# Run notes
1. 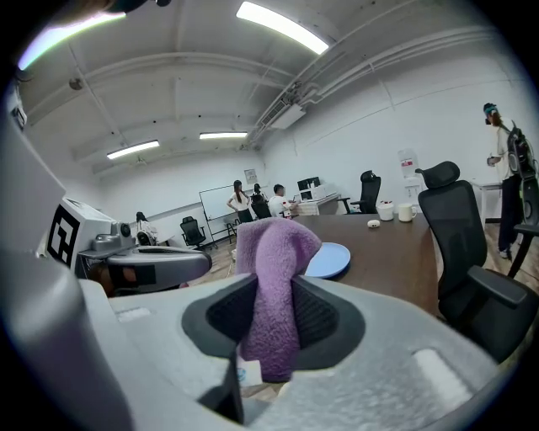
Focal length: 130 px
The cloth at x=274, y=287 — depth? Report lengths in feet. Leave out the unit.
0.3

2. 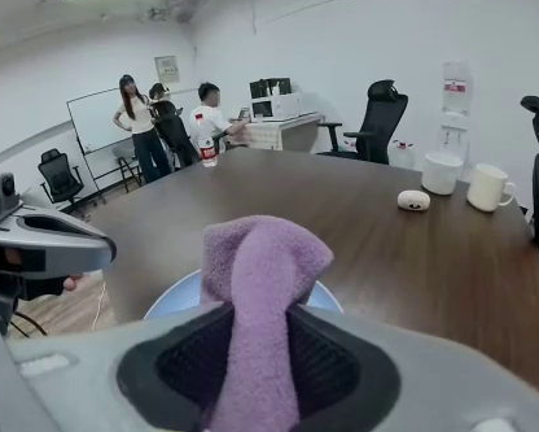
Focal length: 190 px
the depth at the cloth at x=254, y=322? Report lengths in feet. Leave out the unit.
0.3

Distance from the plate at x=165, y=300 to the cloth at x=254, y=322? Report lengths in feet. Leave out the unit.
0.7

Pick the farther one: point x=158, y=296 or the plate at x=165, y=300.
point x=158, y=296

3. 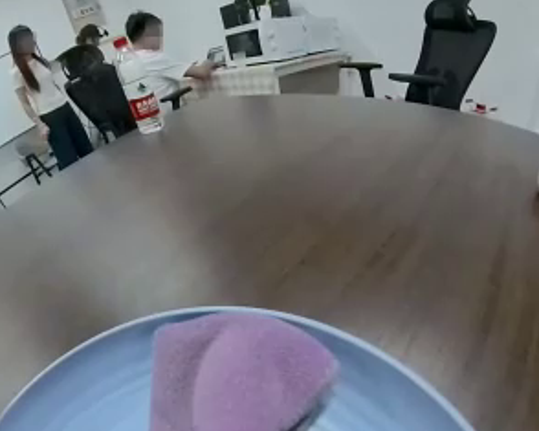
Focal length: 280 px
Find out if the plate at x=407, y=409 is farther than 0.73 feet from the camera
No

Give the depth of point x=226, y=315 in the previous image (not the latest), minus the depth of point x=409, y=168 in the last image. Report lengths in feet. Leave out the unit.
-0.7

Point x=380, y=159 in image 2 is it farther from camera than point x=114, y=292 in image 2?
Yes

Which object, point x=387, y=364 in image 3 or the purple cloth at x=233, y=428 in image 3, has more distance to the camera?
point x=387, y=364 in image 3

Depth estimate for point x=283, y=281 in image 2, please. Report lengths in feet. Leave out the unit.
0.3

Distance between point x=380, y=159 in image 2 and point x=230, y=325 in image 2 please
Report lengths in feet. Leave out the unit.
5.8

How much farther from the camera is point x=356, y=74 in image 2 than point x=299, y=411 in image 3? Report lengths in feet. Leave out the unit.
6.3

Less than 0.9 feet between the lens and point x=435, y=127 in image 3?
No

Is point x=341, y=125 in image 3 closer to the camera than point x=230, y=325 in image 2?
No

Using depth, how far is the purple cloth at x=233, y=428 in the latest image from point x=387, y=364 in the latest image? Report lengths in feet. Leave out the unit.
0.2

